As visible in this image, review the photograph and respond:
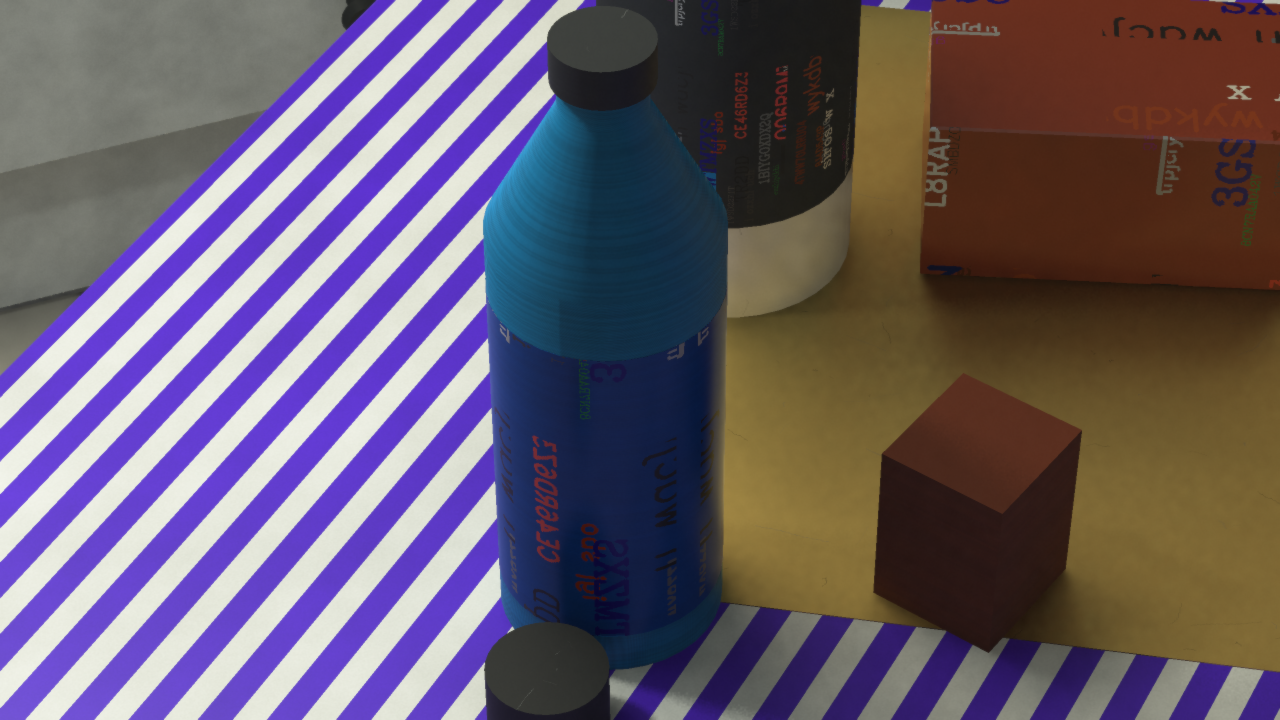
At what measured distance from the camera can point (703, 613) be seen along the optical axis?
39.40 inches

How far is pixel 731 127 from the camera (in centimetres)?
106.0

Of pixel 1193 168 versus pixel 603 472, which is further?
pixel 1193 168

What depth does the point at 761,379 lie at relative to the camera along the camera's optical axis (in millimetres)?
1093

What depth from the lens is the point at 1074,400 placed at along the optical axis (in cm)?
108.4

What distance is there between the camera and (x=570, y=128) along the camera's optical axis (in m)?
0.886

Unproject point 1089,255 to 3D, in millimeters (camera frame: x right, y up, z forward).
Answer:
(155, 36, 1120)

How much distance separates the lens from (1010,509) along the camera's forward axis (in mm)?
963

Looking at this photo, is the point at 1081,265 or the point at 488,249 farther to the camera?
the point at 1081,265

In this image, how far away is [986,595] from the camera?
985mm

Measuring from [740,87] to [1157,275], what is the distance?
175mm

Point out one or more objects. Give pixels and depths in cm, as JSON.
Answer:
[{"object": "block", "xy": [975, 511], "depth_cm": 96.6}]

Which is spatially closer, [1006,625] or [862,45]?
[1006,625]

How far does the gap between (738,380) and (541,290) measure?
20.4cm

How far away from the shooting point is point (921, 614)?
3.314ft

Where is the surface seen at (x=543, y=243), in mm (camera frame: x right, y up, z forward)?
(-27, 32, 896)

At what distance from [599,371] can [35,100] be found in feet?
3.858

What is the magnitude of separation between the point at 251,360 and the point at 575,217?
24.3 cm
